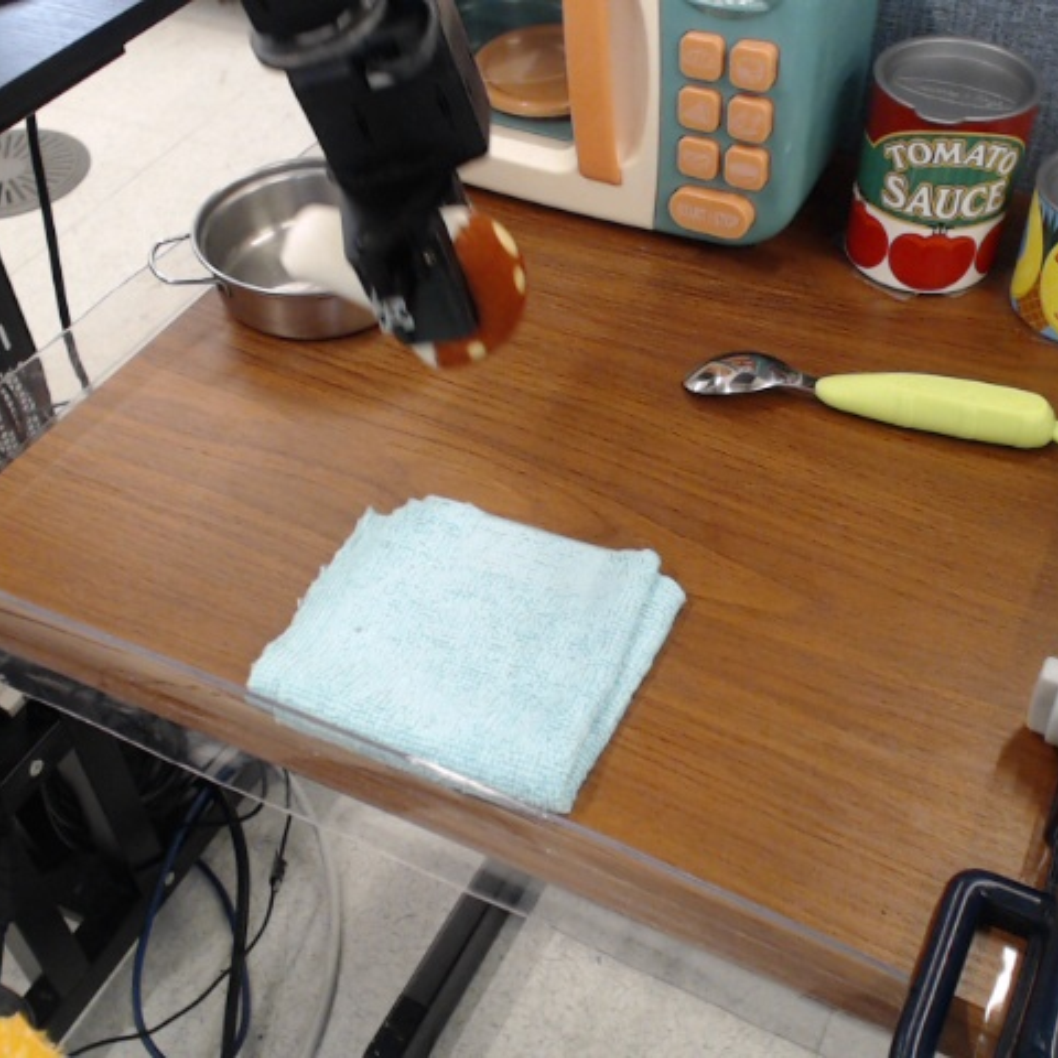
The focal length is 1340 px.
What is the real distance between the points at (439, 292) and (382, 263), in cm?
3.3
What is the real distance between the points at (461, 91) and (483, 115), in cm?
1.9
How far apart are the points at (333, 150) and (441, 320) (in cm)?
6.6
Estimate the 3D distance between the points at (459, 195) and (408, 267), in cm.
5.4
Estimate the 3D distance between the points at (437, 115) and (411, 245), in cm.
3.9
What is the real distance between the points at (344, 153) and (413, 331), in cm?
6.6
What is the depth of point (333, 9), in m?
0.359
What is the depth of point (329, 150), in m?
0.390
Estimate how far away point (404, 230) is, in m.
0.398
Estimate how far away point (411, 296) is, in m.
0.394
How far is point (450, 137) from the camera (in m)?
0.388
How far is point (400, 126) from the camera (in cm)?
38.4
